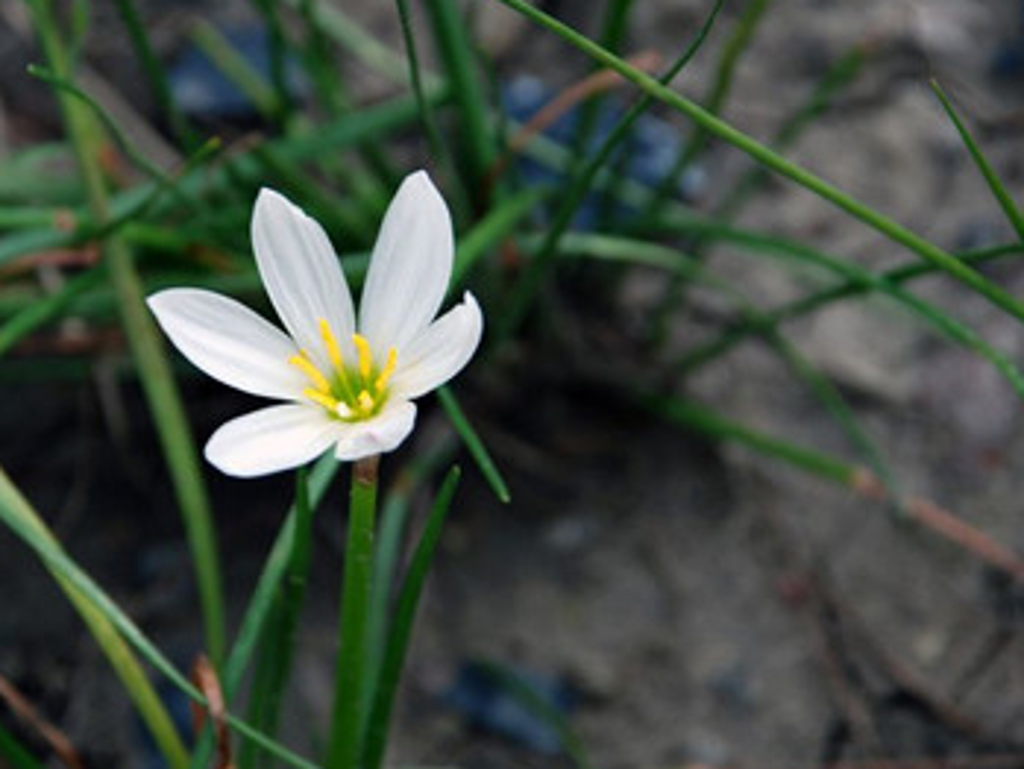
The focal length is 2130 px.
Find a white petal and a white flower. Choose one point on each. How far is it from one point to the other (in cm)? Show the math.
White petal: at (409, 265), depth ~ 32.1 cm
White flower: at (330, 336), depth ~ 33.2 cm
Difference across the image ~ 1.6 cm
Depth difference = 33.2 - 32.1 = 1.1 cm
Distance = sqrt(difference across the image**2 + depth difference**2) = sqrt(1.6**2 + 1.1**2) = 1.9 cm
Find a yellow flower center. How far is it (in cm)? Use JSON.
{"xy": [347, 380], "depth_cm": 33.5}
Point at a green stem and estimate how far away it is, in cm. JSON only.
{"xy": [145, 353], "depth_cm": 40.5}
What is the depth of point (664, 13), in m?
0.51
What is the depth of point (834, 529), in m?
0.45
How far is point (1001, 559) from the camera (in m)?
0.44
